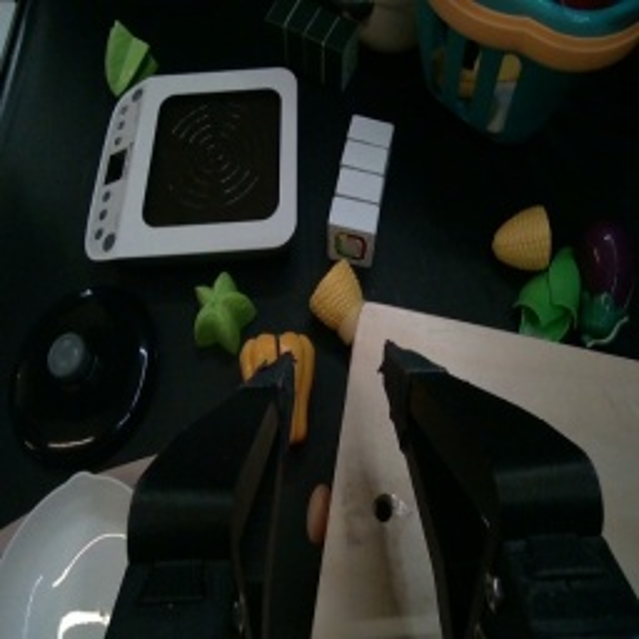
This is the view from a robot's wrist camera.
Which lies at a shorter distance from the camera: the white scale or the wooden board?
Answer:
wooden board
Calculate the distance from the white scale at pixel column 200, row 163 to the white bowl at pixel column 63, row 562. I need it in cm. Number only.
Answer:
24.0
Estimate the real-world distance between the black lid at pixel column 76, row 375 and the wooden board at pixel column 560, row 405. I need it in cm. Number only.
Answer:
29.6
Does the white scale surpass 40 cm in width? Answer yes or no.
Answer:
no
